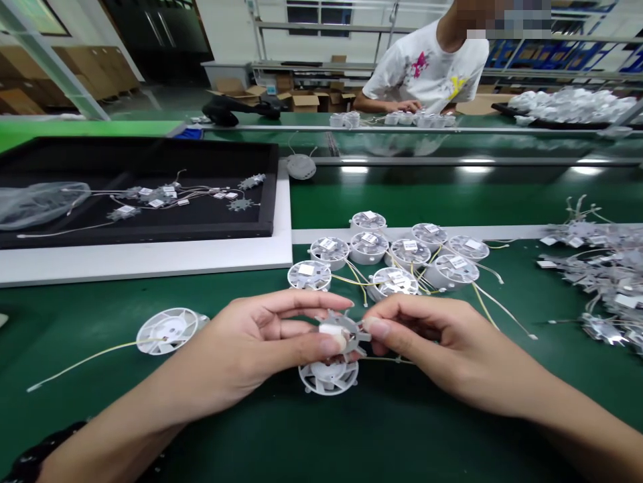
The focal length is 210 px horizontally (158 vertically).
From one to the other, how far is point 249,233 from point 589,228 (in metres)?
0.509

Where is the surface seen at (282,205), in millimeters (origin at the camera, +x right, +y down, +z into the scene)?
(-70, -83, 366)

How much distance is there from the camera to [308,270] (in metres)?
0.231

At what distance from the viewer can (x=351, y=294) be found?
0.268 m

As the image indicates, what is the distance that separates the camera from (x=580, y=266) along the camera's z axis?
0.277 metres

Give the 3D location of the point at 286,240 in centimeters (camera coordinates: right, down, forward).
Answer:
(-5.1, -0.3, 30.1)

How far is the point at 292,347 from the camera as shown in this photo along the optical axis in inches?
4.92

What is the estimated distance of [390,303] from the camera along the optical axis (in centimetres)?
14.7

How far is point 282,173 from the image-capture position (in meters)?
0.466

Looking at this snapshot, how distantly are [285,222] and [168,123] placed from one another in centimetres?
76.7

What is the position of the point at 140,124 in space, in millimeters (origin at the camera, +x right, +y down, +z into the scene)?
(-593, -508, 681)

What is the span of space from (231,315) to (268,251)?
0.507ft

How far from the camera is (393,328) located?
0.140m

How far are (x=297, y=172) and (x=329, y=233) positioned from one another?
214 millimetres

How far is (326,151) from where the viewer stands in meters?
0.604

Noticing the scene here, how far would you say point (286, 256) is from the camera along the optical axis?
275 millimetres
